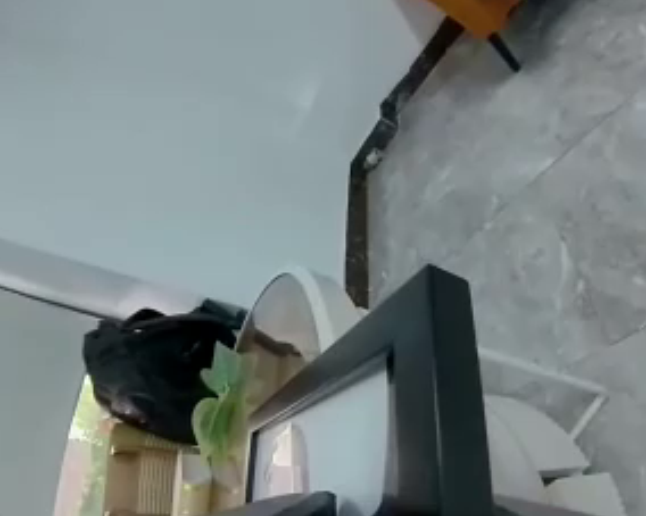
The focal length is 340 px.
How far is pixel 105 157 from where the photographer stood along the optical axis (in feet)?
3.548

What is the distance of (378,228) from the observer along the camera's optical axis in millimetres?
1377

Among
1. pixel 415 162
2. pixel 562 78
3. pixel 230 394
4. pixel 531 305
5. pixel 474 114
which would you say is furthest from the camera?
pixel 415 162

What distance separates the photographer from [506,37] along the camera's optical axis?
3.219 ft

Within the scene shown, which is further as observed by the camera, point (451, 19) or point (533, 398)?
point (451, 19)

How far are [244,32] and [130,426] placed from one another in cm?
150.2

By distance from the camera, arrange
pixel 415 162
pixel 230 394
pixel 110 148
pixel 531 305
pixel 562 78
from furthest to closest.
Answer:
pixel 415 162 > pixel 110 148 > pixel 562 78 > pixel 531 305 > pixel 230 394

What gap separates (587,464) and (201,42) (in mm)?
1852

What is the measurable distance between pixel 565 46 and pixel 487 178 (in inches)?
16.51

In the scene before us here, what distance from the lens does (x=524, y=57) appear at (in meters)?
0.857

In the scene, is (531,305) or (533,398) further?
(531,305)

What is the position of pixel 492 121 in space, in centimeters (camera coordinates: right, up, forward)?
(46.7, 40.9, 90.2)

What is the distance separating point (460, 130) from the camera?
105.0 centimetres

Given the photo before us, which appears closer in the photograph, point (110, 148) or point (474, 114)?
point (474, 114)

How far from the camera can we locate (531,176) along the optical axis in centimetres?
68.4

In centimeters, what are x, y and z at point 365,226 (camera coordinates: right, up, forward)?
(17.8, 13.9, 148.4)

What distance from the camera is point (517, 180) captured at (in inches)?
28.39

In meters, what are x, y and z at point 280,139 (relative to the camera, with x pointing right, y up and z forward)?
(-0.195, 0.531, 1.567)

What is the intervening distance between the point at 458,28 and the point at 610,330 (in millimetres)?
1469

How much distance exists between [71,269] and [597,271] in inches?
47.16

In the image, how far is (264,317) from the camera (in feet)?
1.494

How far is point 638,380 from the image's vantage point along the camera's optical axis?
1.076 feet

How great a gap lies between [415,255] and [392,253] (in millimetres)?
149
